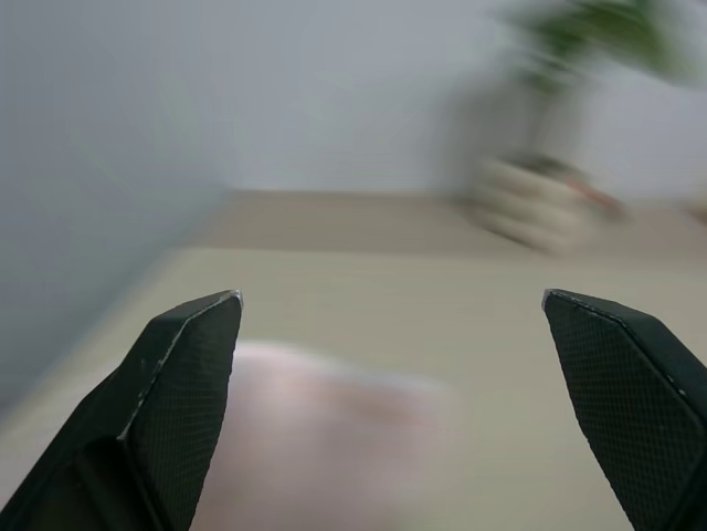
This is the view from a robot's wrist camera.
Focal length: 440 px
Question: What's the distance to pixel [601, 430] from the camera position in cm? Round it.
Answer: 8

Question: Camera-to-pixel [611, 324] range in cm? Round it.
Answer: 8

Question: Between pixel [601, 430] and pixel [611, 324], what's the distance in cm? Round it.
Answer: 2

Question: So how far away from us is pixel [572, 383] in this picture in cm? Round it.
Answer: 9

Question: Is pixel [156, 501] nearer than 3.5 cm to the camera or not?
Answer: No.

